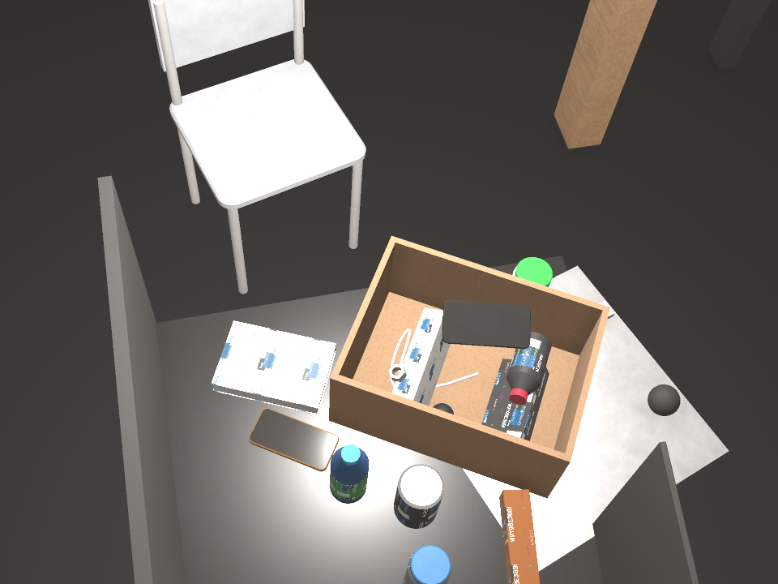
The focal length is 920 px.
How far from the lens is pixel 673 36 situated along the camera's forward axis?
11.632 feet

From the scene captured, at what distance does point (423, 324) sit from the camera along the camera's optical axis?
63.79 inches

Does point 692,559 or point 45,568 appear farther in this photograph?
point 45,568

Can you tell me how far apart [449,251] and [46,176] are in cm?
133.6

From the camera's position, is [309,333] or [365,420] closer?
[365,420]

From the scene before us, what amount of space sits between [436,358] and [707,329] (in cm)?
153.3

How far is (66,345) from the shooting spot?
8.819 feet

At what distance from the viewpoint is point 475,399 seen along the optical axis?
165.8 centimetres

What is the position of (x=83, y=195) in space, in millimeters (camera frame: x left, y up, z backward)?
(987, 313, -2974)

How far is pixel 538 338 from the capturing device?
5.256ft

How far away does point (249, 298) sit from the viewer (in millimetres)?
2813

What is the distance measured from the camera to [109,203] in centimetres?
132.6

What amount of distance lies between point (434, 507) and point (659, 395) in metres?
0.471

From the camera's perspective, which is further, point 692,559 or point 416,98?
point 416,98

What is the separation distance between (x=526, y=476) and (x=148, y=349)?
2.143 feet

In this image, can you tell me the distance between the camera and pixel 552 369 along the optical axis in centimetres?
170.0

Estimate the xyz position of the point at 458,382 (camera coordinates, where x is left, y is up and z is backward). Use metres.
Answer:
(-0.126, -0.164, -1.674)
